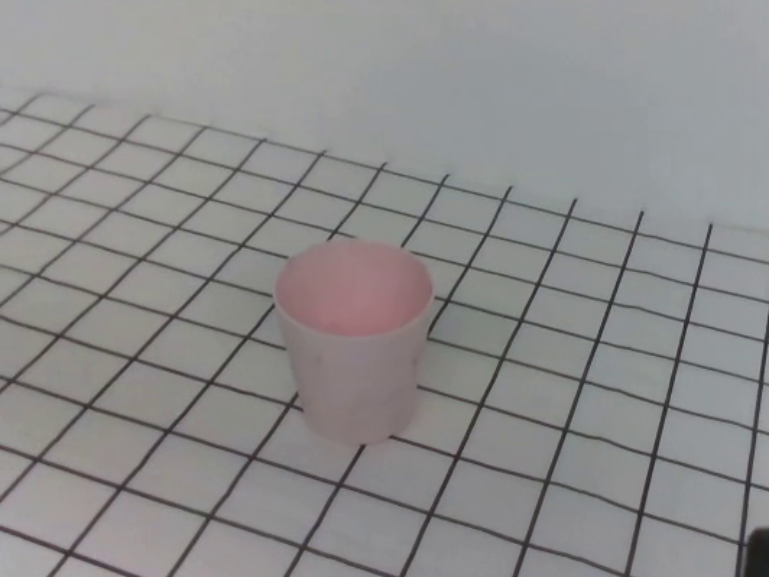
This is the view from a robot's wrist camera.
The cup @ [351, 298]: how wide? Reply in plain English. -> Looks like 66 mm.
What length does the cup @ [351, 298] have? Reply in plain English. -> Somewhere around 102 mm.
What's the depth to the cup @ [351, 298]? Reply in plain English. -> It's roughly 450 mm from the lens.
